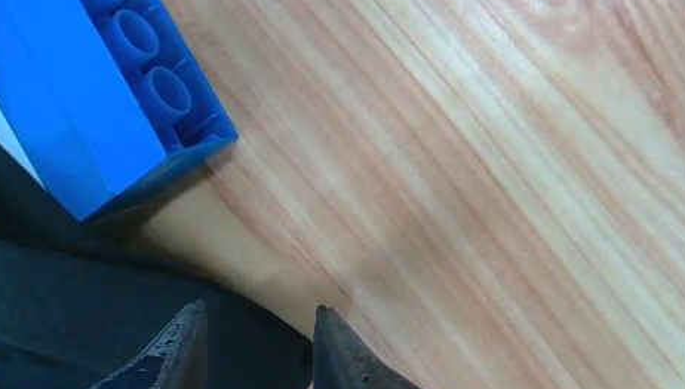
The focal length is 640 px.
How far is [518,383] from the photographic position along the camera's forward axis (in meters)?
0.15

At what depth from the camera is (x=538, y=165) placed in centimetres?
14.3

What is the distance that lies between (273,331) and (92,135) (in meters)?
0.07

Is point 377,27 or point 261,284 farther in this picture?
point 261,284

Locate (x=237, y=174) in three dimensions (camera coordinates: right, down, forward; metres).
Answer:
(-0.028, -0.005, 0.170)

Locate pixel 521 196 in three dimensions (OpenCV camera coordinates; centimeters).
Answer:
(3.8, 0.1, 14.5)

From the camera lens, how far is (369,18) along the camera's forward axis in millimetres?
149

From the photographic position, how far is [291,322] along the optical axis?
174 millimetres

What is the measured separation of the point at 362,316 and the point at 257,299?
3.1 cm

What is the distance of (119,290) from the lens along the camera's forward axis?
0.15m

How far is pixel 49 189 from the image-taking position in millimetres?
154

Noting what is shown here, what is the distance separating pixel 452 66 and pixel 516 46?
0.044 feet

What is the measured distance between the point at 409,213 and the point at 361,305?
2.8 centimetres

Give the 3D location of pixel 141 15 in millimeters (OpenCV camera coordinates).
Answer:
(-52, -46, 163)

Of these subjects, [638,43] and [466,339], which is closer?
[638,43]

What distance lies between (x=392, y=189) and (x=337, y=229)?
1.8cm

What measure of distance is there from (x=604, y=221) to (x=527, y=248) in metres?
0.02

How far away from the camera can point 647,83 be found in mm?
133

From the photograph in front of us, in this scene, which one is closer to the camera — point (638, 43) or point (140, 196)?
point (638, 43)

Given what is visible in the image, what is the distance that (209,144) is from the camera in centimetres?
15.8

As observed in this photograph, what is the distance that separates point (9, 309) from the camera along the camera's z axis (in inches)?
6.02
